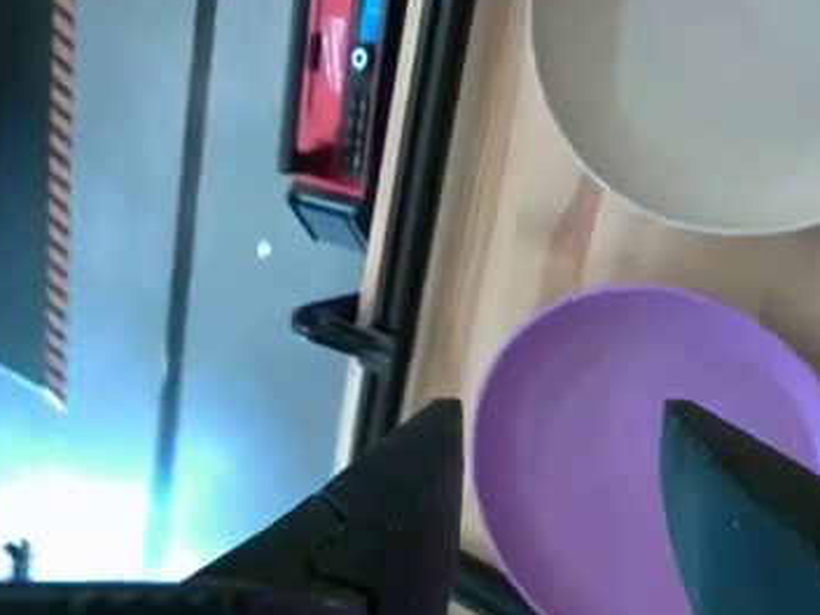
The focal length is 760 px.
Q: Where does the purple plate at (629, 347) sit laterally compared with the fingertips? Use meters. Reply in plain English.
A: Laterally, the purple plate at (629, 347) lies away from the gripper tips by 0.051 m right.
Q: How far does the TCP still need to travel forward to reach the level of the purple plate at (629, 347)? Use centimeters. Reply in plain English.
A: Depth-wise, along the approach, the purple plate at (629, 347) lies in front of the fingers by 24.9 cm.
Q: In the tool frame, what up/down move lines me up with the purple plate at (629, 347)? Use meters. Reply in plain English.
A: In the gripper frame, the vertical correction needed to align with the purple plate at (629, 347) is 0.093 m down.
